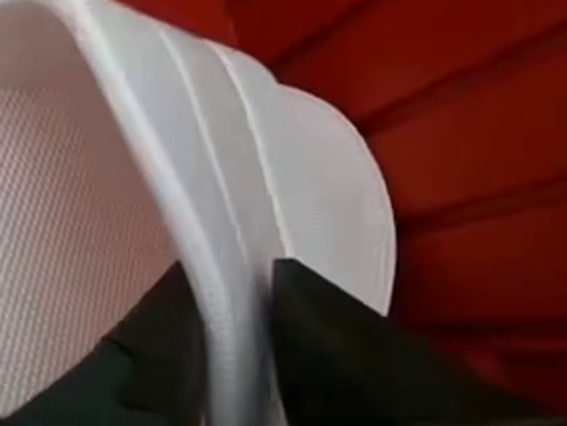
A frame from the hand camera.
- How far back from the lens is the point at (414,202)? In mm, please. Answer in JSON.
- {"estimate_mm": 189}
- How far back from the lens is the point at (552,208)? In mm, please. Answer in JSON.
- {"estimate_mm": 159}
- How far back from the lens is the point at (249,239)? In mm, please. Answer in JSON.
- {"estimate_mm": 101}
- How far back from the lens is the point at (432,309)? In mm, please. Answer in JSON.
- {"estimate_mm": 192}
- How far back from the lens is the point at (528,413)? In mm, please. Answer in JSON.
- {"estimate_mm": 64}
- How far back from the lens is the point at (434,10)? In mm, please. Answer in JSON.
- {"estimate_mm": 170}
